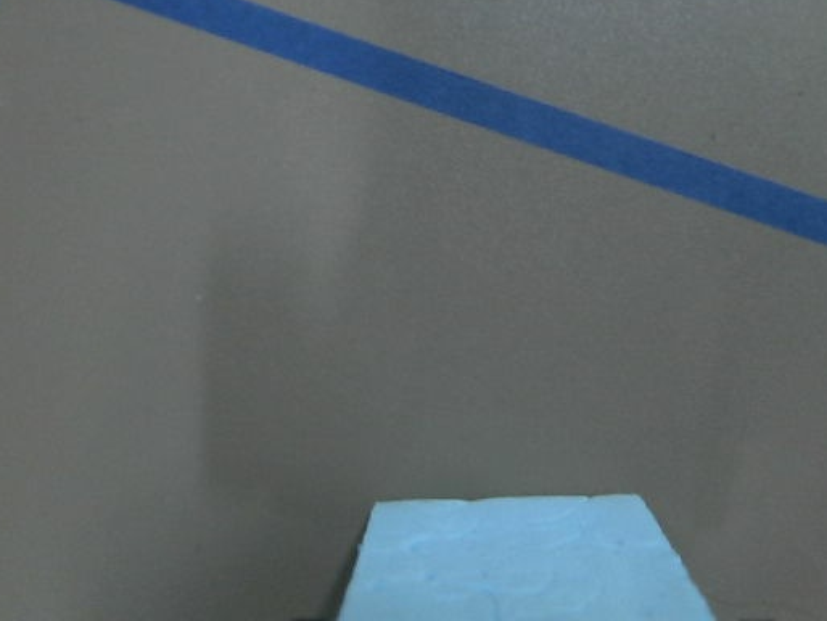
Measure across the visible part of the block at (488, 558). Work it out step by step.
Actual size: about 6.1 cm
Endpoints: (359, 558), (678, 558)
Size in pixels = 678 - 359 = 319 px
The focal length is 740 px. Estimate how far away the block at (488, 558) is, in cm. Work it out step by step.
Distance from the camera = focal length * actual size / size in pixels = 740 * 6.1 / 319 = 14.2 cm
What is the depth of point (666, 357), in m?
0.173
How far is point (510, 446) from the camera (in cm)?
17.3
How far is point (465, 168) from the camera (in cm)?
17.2
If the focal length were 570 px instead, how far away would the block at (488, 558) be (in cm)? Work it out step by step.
Distance from the camera = focal length * actual size / size in pixels = 570 * 6.1 / 319 = 10.9 cm
